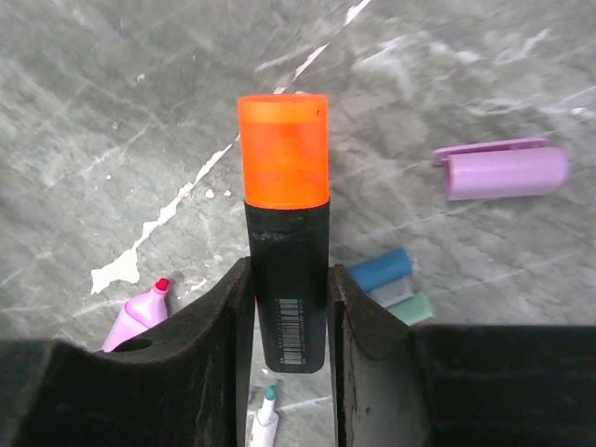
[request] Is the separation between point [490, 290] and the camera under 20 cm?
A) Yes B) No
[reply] A
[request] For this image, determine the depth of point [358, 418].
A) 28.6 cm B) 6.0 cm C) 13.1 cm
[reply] B
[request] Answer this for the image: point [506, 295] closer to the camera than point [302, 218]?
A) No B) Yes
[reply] A
